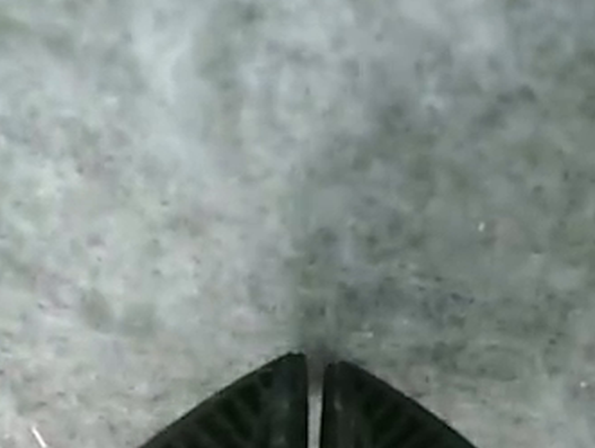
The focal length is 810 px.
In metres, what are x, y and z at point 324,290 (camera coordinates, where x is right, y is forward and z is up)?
(0.004, 0.114, -0.009)

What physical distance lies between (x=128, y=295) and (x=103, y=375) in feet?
0.053

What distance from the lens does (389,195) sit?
0.344 ft

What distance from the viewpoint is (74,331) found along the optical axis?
0.405 ft

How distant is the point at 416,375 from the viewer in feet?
0.388

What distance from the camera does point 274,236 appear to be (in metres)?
0.110

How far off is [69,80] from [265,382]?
0.047 m

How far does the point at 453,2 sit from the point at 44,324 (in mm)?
75

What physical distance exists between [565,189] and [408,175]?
2.0 cm

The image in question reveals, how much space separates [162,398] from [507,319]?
0.054 meters

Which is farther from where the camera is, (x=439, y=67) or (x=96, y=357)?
(x=96, y=357)

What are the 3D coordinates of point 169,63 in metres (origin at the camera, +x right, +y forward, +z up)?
(-0.015, 0.101, 0.019)

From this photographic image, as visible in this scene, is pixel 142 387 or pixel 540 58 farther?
pixel 142 387

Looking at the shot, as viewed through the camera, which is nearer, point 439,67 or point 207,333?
point 439,67

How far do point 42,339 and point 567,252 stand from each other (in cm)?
7.7

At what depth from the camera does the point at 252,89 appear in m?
0.101

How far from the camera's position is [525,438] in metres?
0.121

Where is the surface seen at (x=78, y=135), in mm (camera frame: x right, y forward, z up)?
(-28, 108, 11)

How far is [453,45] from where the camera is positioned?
3.71 inches

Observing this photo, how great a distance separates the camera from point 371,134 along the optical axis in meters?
0.101

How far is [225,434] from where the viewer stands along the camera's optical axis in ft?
0.347
